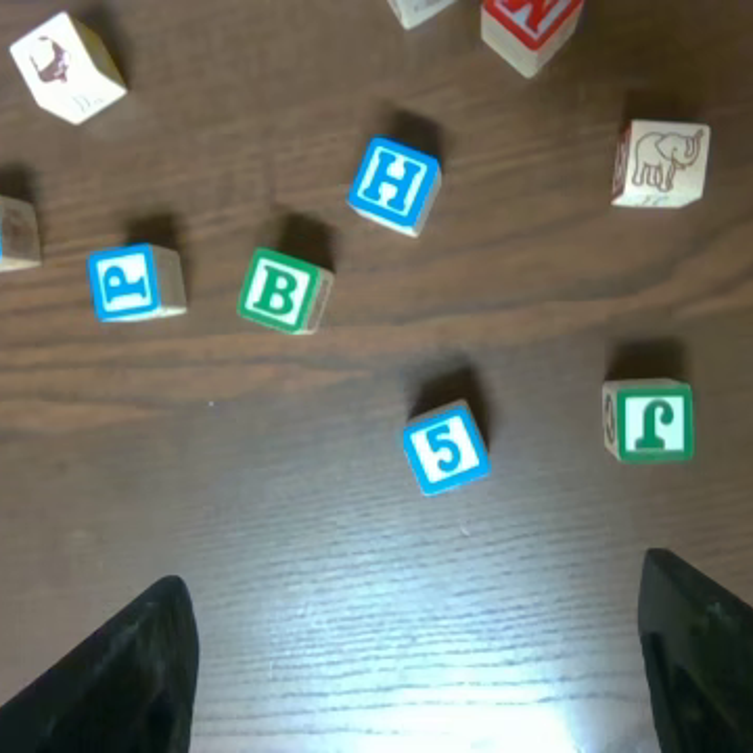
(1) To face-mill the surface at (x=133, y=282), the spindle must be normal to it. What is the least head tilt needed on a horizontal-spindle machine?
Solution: About 89 deg.
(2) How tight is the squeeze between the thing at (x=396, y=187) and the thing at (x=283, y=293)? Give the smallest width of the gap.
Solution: About 2.7 centimetres.
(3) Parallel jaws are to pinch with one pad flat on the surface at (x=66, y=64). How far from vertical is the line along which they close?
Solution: About 1 deg.
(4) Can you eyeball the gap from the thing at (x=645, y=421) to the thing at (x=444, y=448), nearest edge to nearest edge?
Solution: About 4.9 centimetres.
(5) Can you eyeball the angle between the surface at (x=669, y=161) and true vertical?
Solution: About 89 deg.
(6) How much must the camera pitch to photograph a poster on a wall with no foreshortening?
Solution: About 81 deg.
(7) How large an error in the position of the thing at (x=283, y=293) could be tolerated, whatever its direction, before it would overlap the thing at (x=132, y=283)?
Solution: About 3.4 centimetres.
